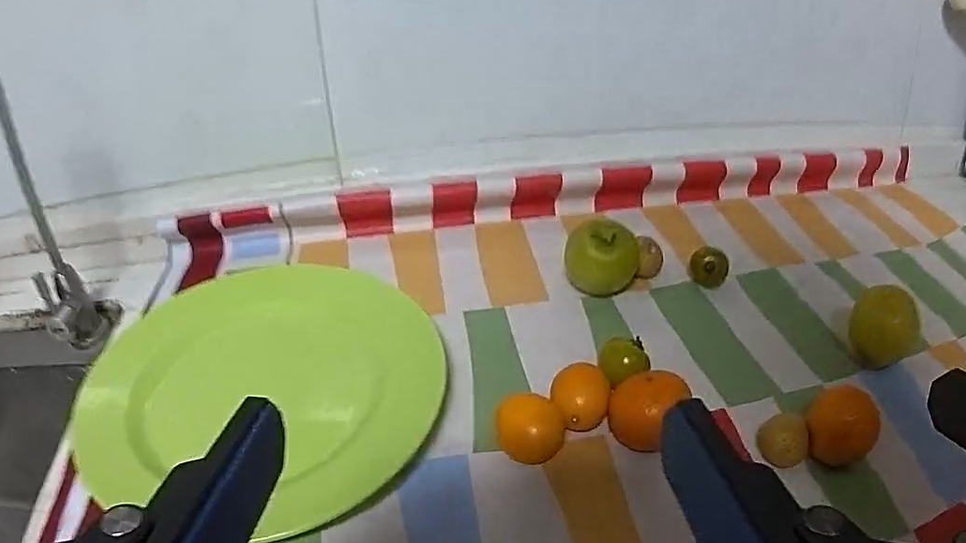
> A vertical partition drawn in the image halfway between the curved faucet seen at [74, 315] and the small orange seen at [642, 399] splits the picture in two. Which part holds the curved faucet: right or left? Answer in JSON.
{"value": "left"}
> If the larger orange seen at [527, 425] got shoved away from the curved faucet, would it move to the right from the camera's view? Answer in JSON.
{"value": "yes"}
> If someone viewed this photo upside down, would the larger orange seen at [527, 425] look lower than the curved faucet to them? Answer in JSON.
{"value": "no"}
